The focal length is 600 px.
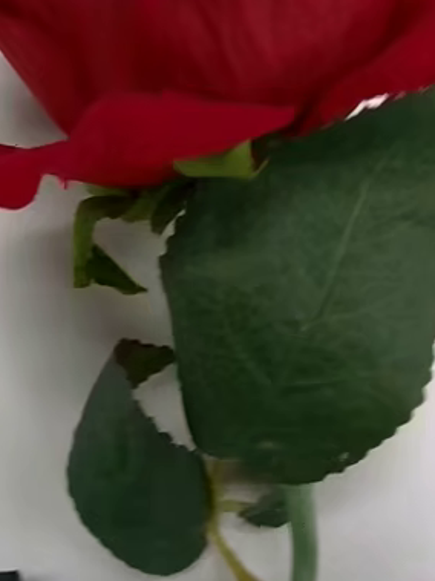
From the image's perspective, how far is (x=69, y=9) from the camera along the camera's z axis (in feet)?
0.266

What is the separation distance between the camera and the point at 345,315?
8.7cm

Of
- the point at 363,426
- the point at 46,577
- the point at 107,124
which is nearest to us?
the point at 107,124

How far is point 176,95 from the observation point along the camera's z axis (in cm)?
7.4

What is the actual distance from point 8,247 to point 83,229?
0.032m

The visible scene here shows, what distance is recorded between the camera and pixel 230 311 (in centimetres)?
8.7

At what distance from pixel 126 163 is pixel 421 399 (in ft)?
0.187

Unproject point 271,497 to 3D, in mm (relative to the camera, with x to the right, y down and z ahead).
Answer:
(11, 41, 119)

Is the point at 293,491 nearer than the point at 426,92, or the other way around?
the point at 426,92

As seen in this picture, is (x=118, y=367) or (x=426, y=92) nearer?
(x=426, y=92)

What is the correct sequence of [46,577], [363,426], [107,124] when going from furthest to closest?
1. [46,577]
2. [363,426]
3. [107,124]

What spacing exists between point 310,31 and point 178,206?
31mm

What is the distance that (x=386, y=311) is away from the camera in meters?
0.089

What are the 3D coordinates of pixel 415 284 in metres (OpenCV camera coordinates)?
(0.030, -0.001, 0.090)

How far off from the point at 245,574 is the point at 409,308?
2.65 inches

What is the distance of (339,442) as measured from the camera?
0.092 meters

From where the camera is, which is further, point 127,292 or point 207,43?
point 127,292

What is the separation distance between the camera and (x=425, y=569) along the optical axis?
13.5cm

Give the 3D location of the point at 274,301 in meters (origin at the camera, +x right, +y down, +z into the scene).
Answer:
(0.008, 0.002, 0.086)

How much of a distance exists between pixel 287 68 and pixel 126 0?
0.022 m

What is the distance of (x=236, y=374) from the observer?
0.295 feet

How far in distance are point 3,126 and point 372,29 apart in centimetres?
8.2

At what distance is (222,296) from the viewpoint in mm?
87
